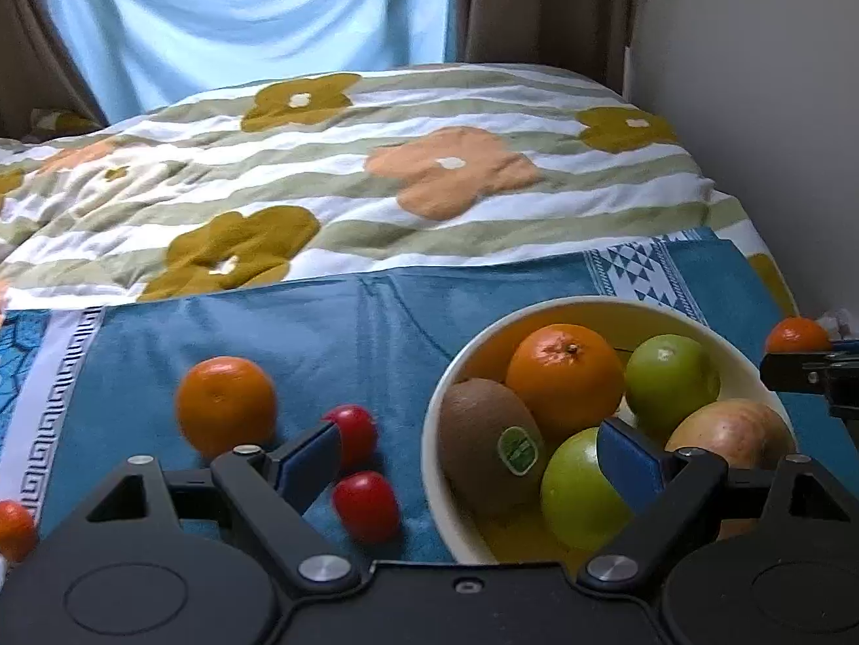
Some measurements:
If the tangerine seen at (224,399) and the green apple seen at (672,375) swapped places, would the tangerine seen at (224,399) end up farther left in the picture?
No
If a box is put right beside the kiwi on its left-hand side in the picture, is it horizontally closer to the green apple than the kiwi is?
No
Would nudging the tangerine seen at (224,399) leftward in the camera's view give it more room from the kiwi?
Yes
